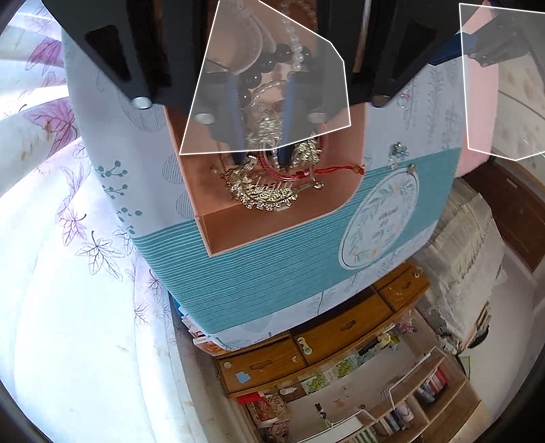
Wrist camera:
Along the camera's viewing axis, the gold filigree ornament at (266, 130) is 13.2 centimetres out.
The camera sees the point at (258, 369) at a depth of 64.8 centimetres.
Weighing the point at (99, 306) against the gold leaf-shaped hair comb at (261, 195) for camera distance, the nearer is the gold leaf-shaped hair comb at (261, 195).
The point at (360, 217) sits 27.0 centimetres from the camera.
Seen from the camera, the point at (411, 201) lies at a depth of 32.0 centimetres.
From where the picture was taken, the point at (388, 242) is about 36.3 centimetres away.
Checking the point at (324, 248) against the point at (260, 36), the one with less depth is the point at (260, 36).
